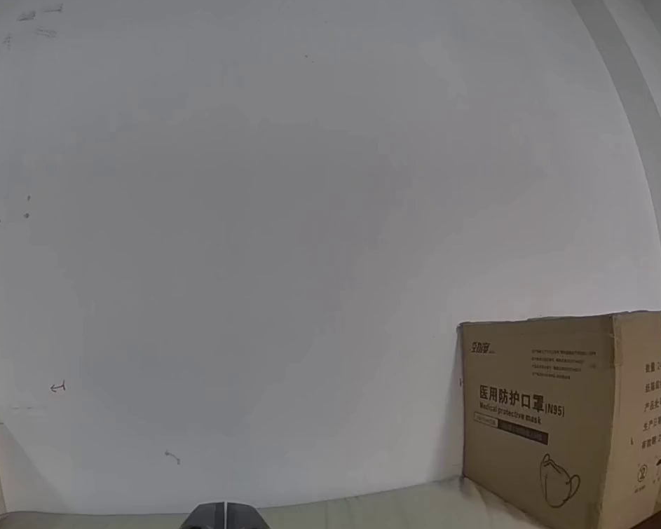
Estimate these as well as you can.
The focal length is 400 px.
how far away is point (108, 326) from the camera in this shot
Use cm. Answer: 99.0cm
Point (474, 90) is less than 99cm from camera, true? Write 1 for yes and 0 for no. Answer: 0
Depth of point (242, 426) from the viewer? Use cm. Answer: 103.8cm
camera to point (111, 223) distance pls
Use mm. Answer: 1047mm
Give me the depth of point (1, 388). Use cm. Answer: 85.7cm
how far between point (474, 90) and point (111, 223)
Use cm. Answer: 141.9cm
